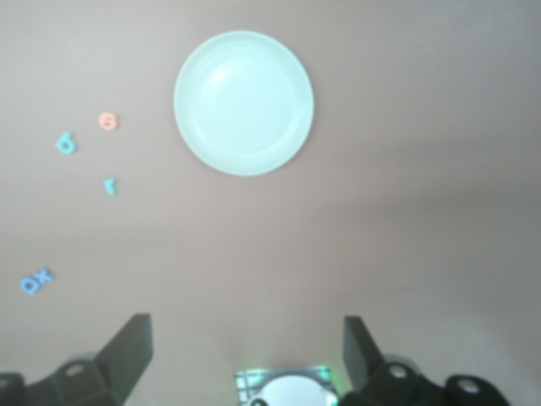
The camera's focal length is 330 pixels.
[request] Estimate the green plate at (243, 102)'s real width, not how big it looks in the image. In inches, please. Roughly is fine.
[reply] About 8 in.
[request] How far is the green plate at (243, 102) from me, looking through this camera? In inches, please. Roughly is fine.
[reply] About 19 in.
